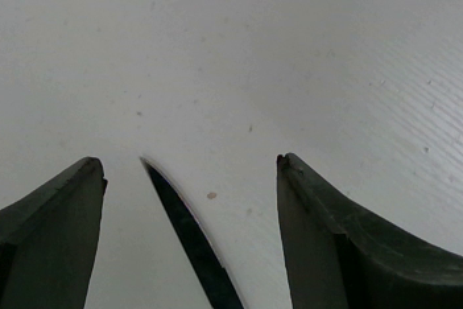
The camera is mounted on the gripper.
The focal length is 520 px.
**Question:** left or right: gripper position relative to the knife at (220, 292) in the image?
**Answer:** left

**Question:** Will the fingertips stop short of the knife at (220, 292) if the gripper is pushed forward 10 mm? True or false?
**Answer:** True.

